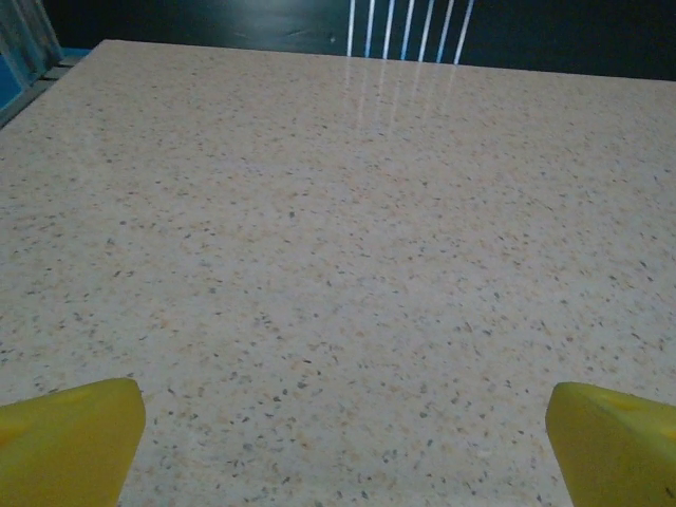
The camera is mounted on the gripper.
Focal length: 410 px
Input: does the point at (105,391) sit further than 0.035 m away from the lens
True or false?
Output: True
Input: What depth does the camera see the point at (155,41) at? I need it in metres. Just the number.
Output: 0.423
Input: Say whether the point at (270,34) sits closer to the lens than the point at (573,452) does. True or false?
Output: False
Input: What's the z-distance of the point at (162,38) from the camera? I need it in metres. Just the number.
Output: 0.420
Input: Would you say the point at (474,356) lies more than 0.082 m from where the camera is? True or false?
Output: True
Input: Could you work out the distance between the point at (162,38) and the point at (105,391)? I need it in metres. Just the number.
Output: 0.441
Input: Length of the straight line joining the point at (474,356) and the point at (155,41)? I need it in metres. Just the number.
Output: 0.435
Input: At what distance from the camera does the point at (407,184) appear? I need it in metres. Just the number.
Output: 0.283
